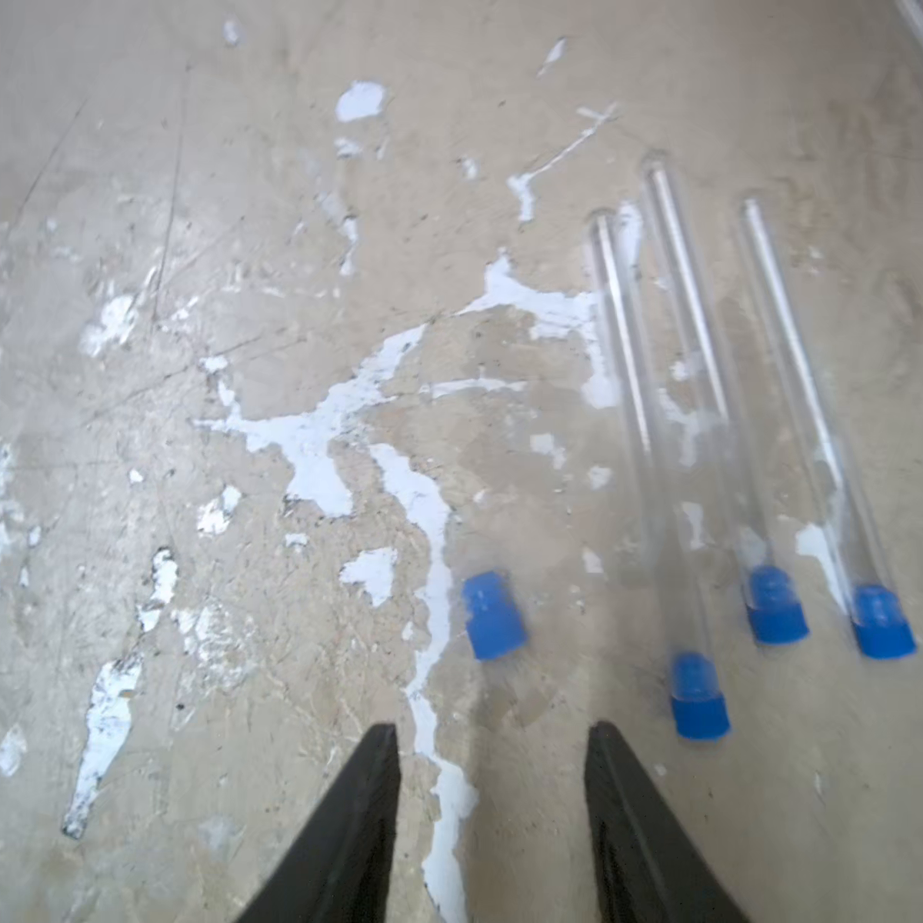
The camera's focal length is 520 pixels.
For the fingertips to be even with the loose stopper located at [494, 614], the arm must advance 0.055 m.
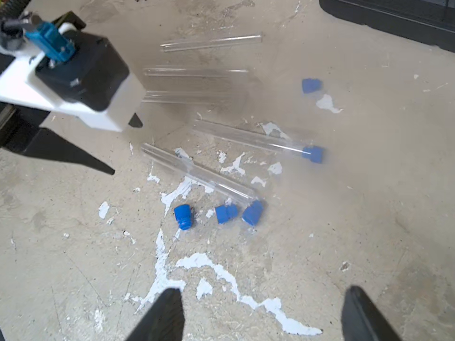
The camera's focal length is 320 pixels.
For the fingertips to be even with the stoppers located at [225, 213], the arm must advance 0.181 m.
